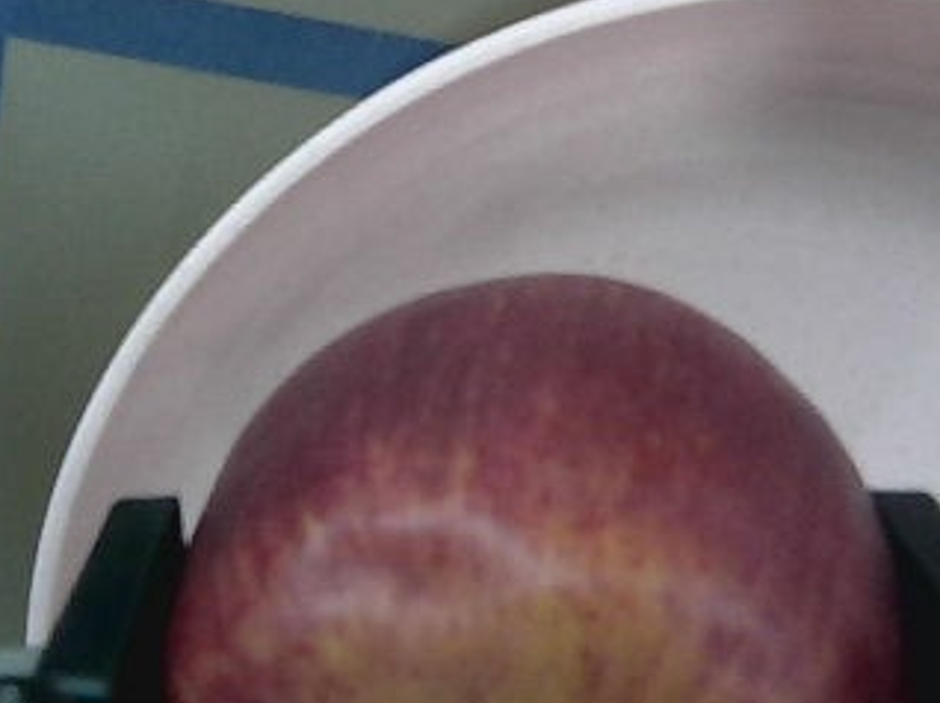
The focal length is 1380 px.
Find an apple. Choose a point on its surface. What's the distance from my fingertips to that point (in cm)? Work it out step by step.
Where the fingertips would meet: at (519, 557), depth: about 15.9 cm
Apple: at (536, 633), depth: about 12.1 cm
Ahead = object depth - fingertip depth = 12.1 - 15.9 = -3.8 cm
Right of the fingertips: about -0.1 cm
Down from the fingertips: about -0.3 cm
Total distance = sqrt(ahead^2 + right^2 + down^2) = sqrt((-3.8)^2 + (-0.1)^2 + (-0.3)^2) = 3.8 cm
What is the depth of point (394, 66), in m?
0.186
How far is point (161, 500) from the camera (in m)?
0.150
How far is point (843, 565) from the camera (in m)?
0.126
